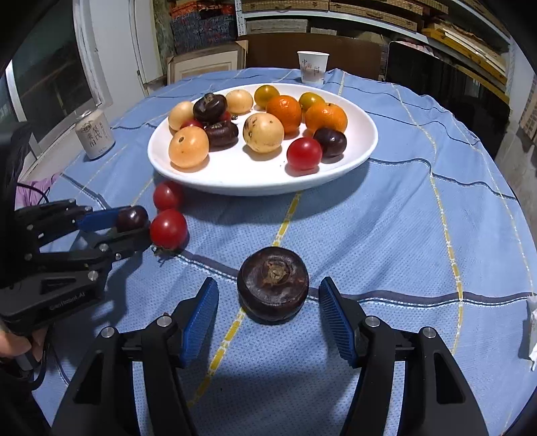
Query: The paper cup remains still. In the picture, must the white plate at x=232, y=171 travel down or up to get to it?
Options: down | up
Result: up
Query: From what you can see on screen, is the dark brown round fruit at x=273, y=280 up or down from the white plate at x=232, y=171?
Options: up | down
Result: down
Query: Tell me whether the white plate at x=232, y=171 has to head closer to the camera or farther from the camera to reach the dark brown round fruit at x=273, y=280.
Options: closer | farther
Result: closer
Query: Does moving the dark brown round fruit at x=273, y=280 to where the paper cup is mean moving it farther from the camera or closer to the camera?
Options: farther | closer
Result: farther
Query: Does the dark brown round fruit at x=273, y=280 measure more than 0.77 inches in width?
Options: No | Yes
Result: Yes
